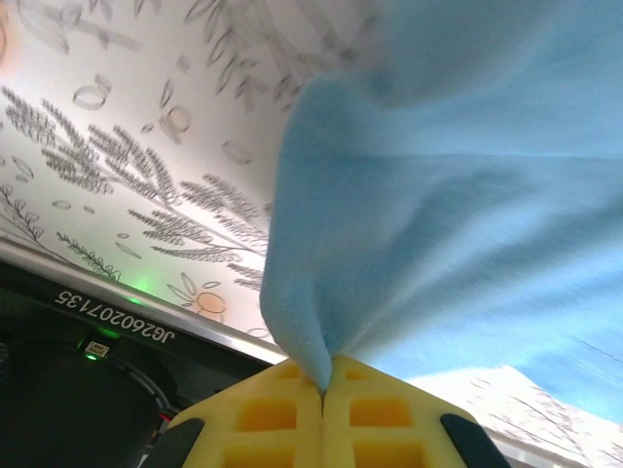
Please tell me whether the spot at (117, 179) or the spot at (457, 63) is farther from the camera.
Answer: The spot at (117, 179)
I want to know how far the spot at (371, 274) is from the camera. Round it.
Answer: 11 cm
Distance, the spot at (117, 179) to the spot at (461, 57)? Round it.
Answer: 10 cm
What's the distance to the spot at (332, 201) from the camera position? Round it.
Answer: 10 cm
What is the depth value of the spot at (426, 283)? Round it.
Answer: 11 cm
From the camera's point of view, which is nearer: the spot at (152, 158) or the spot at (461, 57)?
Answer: The spot at (461, 57)
